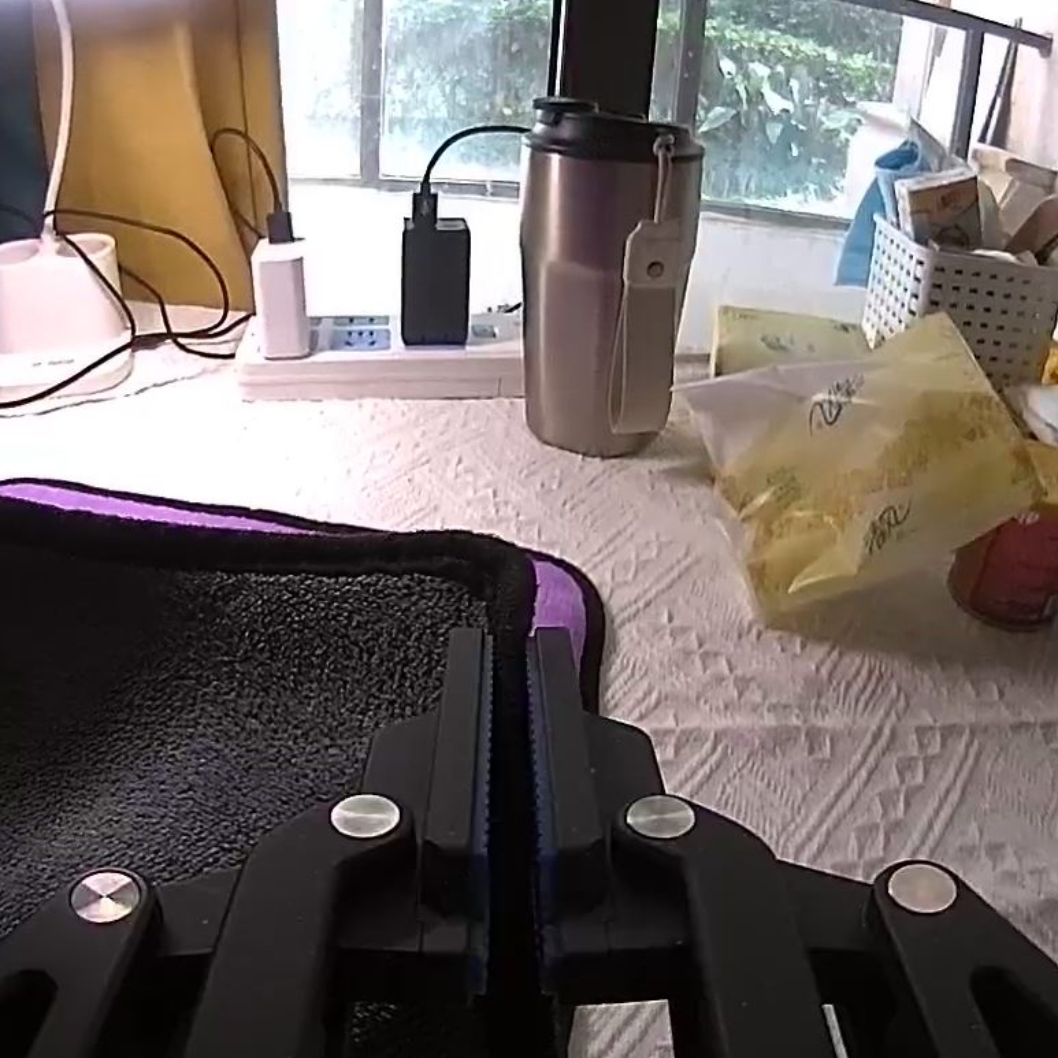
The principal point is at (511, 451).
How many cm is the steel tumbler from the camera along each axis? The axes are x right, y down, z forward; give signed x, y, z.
(4.6, -6.8, 38.1)

